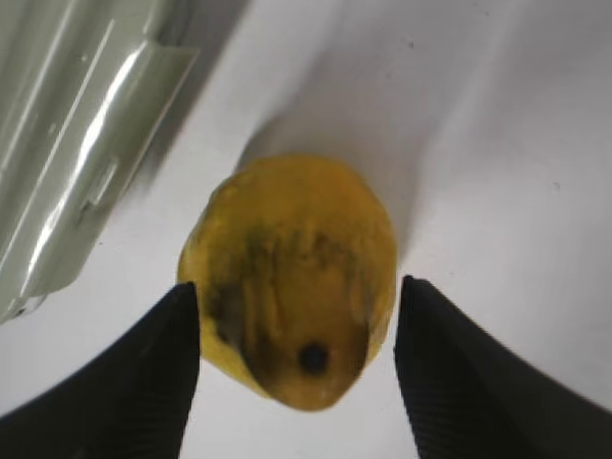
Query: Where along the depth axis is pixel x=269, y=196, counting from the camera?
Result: 0.130 m
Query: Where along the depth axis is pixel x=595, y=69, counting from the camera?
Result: 0.150 m
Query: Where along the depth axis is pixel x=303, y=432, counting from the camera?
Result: 0.218 m
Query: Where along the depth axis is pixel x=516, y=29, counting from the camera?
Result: 0.150 m
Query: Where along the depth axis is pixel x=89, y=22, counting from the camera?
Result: 0.112 m
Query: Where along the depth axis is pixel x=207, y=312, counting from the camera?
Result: 0.125 m
